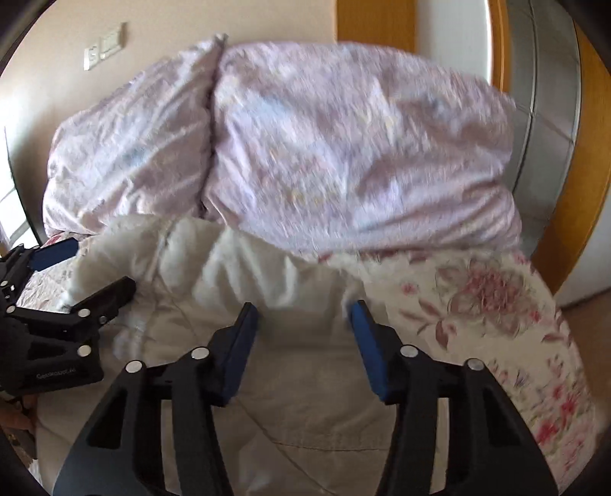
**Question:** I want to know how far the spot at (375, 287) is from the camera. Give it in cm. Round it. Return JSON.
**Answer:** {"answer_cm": 27}

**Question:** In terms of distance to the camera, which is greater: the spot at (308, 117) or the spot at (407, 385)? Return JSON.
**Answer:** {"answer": "spot at (308, 117)"}

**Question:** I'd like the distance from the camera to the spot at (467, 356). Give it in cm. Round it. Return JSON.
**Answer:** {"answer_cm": 19}

